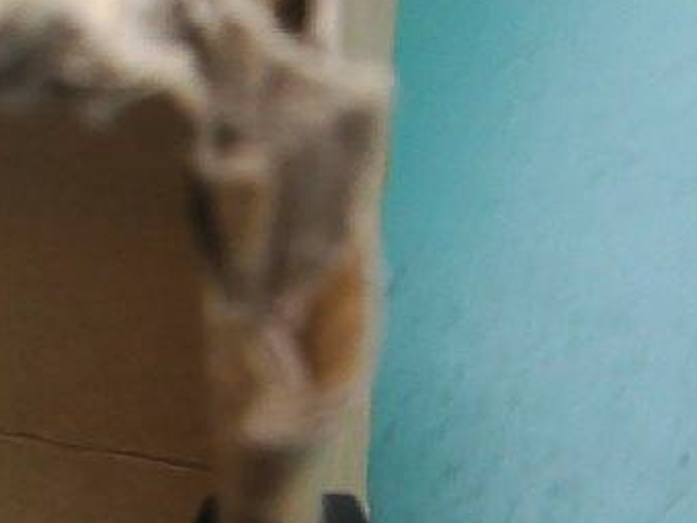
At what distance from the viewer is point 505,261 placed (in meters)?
0.26

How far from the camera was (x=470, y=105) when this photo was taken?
0.923 feet

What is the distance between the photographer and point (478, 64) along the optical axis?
28.7cm

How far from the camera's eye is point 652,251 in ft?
0.85

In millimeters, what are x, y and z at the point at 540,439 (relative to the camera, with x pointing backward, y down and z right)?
(-240, 42, 45)

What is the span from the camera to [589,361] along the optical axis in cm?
24.7

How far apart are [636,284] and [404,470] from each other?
0.07 m

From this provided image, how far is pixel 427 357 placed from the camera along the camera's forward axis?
25.1cm

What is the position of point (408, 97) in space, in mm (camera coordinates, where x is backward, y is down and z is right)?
(-284, -45, 16)

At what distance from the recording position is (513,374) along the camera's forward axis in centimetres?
24.7

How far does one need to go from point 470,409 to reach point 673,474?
4.7 cm

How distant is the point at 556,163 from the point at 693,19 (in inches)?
2.26

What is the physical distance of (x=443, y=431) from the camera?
24.3cm

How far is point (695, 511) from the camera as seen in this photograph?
230mm

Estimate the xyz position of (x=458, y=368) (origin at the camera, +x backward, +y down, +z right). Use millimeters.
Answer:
(-249, 26, 27)
